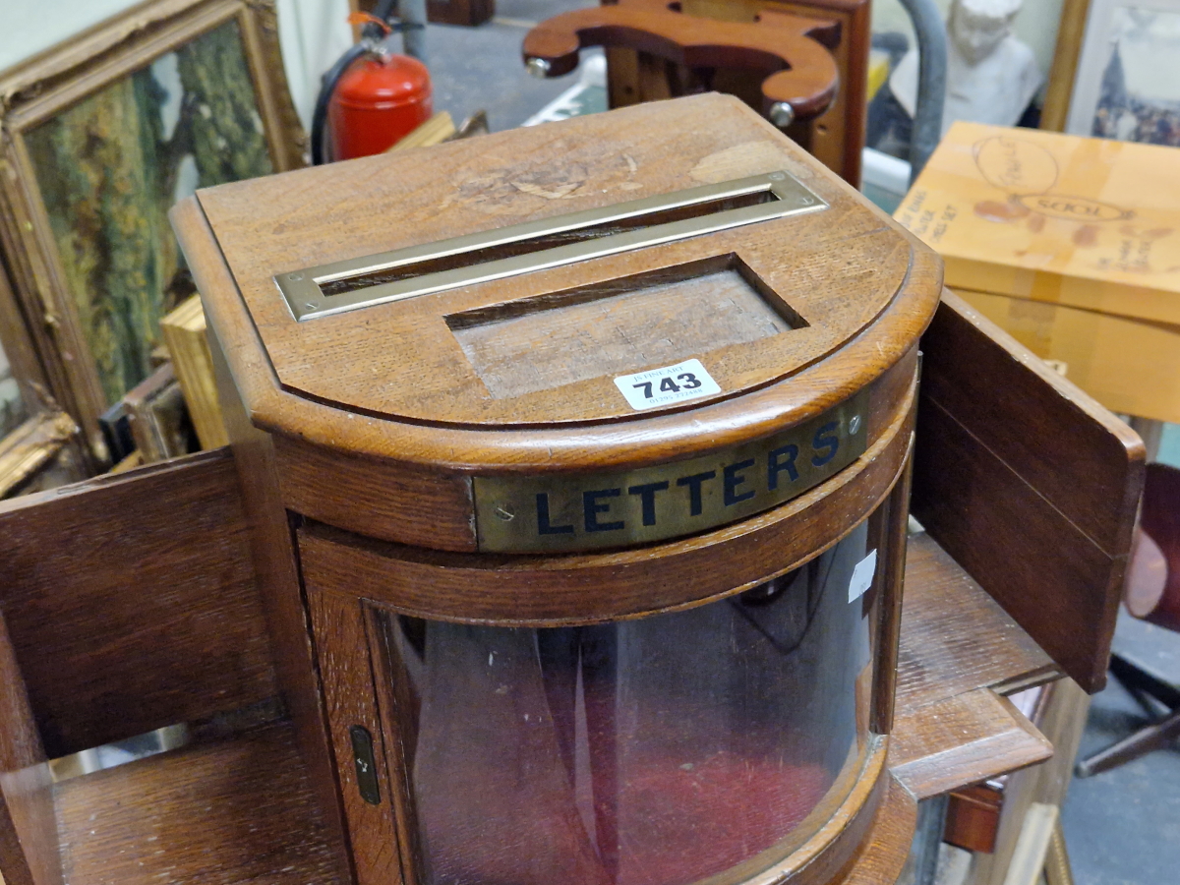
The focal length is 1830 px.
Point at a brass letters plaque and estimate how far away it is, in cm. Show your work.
Pixel: (668, 490)
Edges: (480, 532), (862, 443)
Size in the image = sqrt((862 - 480)^2 + (532 - 443)^2) = 392 px
Real size ≈ 16.3 cm
Depth = focal length * real size / size in the image = 1830 * 16.3 / 392 = 76.1 cm
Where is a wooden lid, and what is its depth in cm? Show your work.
Pixel: (557, 307)
Edges: (214, 330), (934, 283)
Size in the image = sqrt((934 - 214)^2 + (330 - 283)^2) = 722 px
Real size ≈ 32.9 cm
Depth = focal length * real size / size in the image = 1830 * 32.9 / 722 = 83.4 cm
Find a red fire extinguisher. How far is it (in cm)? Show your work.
Pixel: (370, 98)
Edges: (318, 164), (419, 26)
Size in the image = sqrt((419 - 318)^2 + (164 - 26)^2) = 171 px
Real size ≈ 16.8 cm
Depth = focal length * real size / size in the image = 1830 * 16.8 / 171 = 179.8 cm
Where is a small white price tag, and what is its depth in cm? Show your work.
Pixel: (667, 384)
Edges: (619, 389), (715, 382)
Size in the image = sqrt((715 - 619)^2 + (389 - 382)^2) = 96 px
Real size ≈ 4.0 cm
Depth = focal length * real size / size in the image = 1830 * 4.0 / 96 = 76.2 cm
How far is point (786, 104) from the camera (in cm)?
134.3
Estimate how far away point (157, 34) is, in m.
1.48
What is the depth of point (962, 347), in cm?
100.1
